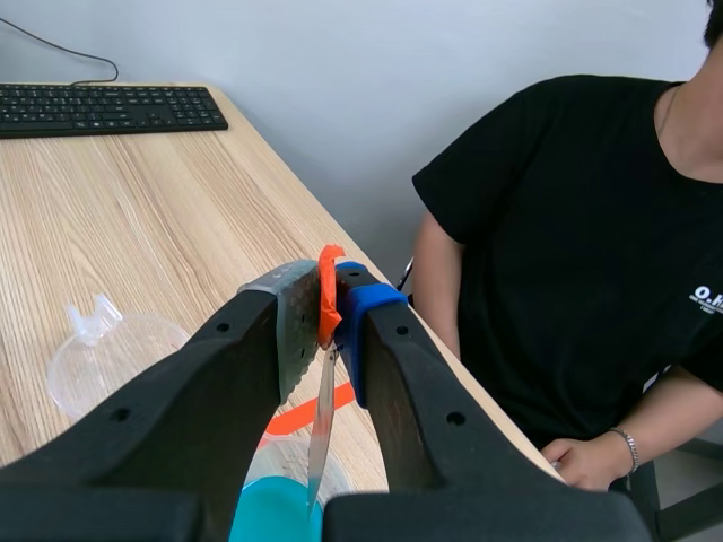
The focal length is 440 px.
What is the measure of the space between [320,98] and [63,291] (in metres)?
0.567

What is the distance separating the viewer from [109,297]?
44.9 centimetres

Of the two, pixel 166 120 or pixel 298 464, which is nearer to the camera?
pixel 298 464

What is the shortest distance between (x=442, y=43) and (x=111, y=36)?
0.589 meters

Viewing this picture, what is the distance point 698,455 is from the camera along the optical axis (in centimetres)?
157.0

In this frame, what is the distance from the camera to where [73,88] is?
0.659m

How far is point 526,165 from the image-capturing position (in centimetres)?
63.6

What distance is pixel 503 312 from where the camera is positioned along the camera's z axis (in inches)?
26.08

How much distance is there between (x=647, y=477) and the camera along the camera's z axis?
4.158 feet

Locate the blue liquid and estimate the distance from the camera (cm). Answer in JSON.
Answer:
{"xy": [277, 514], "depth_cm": 33.4}

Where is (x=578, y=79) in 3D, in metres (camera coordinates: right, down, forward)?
(0.292, -0.263, 0.607)

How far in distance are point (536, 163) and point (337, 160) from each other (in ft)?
1.406

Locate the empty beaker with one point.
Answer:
[107, 356]

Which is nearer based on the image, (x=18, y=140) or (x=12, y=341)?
(x=12, y=341)

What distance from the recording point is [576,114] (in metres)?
0.595

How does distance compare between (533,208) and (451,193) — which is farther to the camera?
(451,193)

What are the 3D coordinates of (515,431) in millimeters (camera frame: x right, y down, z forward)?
(161, 179, 482)

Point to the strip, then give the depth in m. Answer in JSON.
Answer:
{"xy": [296, 418], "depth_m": 0.417}

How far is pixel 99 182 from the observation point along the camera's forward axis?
56.2 centimetres

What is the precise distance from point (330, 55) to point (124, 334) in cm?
62.3
